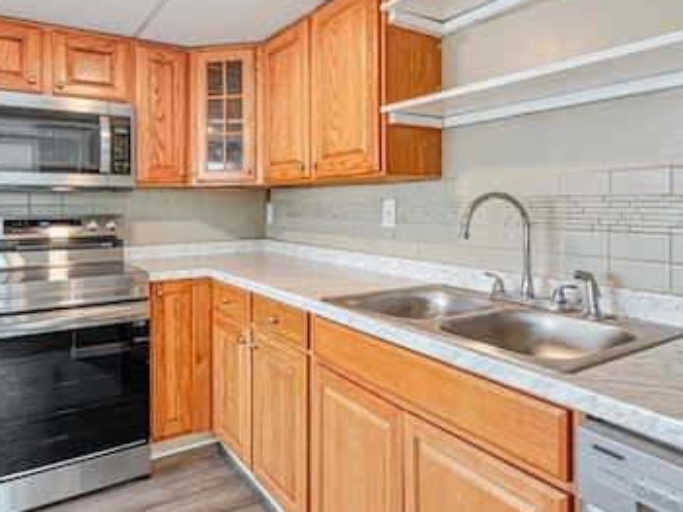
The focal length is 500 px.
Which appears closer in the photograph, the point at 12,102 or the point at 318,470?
the point at 318,470

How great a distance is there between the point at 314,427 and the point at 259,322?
495 mm

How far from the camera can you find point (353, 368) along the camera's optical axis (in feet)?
5.10

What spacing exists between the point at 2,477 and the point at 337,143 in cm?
188

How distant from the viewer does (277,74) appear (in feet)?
8.18

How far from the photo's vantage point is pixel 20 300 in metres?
1.98

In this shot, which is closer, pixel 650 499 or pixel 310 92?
pixel 650 499

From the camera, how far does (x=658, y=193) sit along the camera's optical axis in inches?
55.2

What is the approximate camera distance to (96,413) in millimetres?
2198

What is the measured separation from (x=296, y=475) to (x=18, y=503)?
1156mm

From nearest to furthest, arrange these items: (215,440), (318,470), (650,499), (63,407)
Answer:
1. (650,499)
2. (318,470)
3. (63,407)
4. (215,440)

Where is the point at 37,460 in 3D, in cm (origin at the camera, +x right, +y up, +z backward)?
(-124, -82, -208)

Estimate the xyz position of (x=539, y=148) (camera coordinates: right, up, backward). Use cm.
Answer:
(66, 36, -169)

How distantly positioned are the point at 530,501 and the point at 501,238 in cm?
95

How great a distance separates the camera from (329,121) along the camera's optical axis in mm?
2113

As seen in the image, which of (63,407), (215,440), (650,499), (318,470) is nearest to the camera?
(650,499)

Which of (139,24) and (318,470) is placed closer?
(318,470)

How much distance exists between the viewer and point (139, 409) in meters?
2.31

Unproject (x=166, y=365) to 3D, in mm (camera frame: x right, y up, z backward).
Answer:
(-849, -511, -2447)

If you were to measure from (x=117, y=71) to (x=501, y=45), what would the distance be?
1.90m

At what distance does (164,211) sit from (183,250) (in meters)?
0.26

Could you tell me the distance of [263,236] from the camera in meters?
3.34

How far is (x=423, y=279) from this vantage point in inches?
82.8
